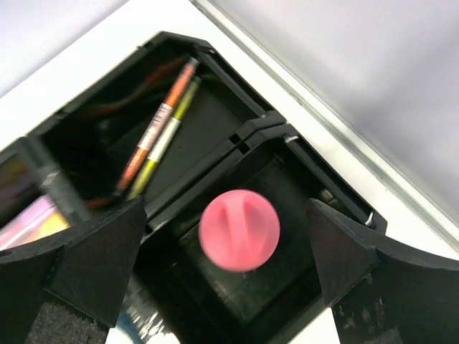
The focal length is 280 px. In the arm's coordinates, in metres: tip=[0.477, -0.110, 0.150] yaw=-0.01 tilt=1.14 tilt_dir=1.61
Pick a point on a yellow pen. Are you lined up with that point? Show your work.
Yellow pen: at (163, 142)
Going straight down, the gripper lands at: (244, 224)
Offset right in the picture ≈ -0.082 m
Offset up in the picture ≈ 0.080 m
Picture right, in the arm's axes = (cos(yaw), sin(yaw)) = (cos(-0.01), sin(-0.01)) = (1.000, -0.010)
Picture up, in the arm's axes = (-sin(yaw), cos(yaw)) = (0.010, 1.000)
Move = offset right × picture right + offset up × picture up = -0.082 × (1.000, -0.010) + 0.080 × (0.010, 1.000) = (-0.081, 0.081) m
New position = tip + move = (0.477, -0.110) + (-0.081, 0.081) = (0.396, -0.029) m
Length of the move = √((-0.081)² + 0.081²) = 0.115 m
Lined up (within 0.02 m)? 0.115 ≥ 0.02, so no
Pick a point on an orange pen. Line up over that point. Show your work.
Orange pen: at (163, 114)
Going straight down, the gripper lands at: (244, 224)
Offset right in the picture ≈ -0.079 m
Offset up in the picture ≈ 0.105 m
Picture right, in the arm's axes = (cos(yaw), sin(yaw)) = (cos(-0.01), sin(-0.01)) = (1.000, -0.010)
Picture up, in the arm's axes = (-sin(yaw), cos(yaw)) = (0.010, 1.000)
Move = offset right × picture right + offset up × picture up = -0.079 × (1.000, -0.010) + 0.105 × (0.010, 1.000) = (-0.078, 0.106) m
New position = tip + move = (0.477, -0.110) + (-0.078, 0.106) = (0.399, -0.004) m
Length of the move = √((-0.078)² + 0.106²) = 0.132 m
Lined up before moving (within 0.02 m)? 0.132 ≥ 0.02, so no
